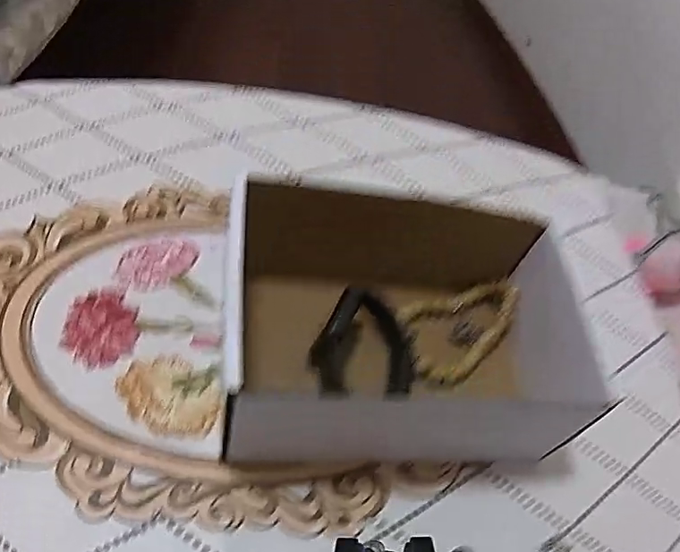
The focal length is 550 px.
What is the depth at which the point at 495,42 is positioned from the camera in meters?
1.77

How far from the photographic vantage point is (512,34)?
1.69m

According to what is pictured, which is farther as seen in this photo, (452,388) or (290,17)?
(290,17)

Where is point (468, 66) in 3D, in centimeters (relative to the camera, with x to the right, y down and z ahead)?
(38.9, -68.9, 164.5)

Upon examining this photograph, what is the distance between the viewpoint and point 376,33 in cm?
162.5

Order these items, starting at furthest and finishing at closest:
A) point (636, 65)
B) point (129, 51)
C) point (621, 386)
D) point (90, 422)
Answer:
point (129, 51) → point (636, 65) → point (621, 386) → point (90, 422)

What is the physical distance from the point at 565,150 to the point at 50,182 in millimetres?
1301

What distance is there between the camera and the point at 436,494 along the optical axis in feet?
0.84

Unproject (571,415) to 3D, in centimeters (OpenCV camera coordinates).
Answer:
(10.8, 6.2, 23.3)

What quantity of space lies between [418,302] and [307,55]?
127.2 centimetres

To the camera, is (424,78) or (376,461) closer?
(376,461)

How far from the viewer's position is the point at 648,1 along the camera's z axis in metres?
1.03

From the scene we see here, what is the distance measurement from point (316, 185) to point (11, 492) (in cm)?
20.6

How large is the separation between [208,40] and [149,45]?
15.8cm

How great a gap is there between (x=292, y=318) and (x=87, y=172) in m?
0.18

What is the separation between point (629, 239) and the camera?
2.790 ft

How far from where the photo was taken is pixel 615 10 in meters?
1.16

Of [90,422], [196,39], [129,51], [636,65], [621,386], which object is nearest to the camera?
[90,422]

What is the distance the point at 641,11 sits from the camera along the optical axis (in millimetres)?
1057

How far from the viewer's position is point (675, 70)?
0.95 meters

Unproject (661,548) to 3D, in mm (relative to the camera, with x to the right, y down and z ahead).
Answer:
(198, 156, 261)

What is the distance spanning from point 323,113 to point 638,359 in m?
0.31
